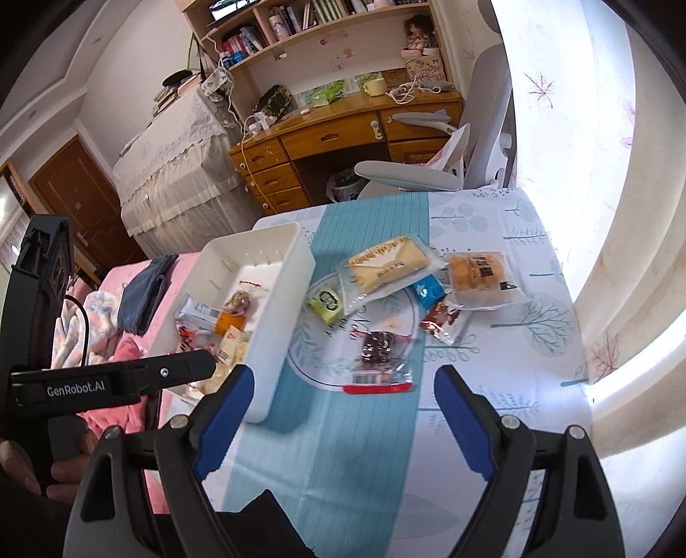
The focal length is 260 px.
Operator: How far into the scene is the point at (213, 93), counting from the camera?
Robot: The point at (213, 93) sits about 100.0 cm away.
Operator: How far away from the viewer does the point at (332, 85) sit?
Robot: Approximately 119.4 cm.
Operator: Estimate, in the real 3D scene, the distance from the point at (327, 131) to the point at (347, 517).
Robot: Somewhere around 125.7 cm.
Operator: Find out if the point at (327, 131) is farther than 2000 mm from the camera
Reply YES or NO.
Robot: NO
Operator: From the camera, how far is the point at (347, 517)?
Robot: It's 21.7 cm away.
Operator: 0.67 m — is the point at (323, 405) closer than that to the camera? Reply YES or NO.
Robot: YES
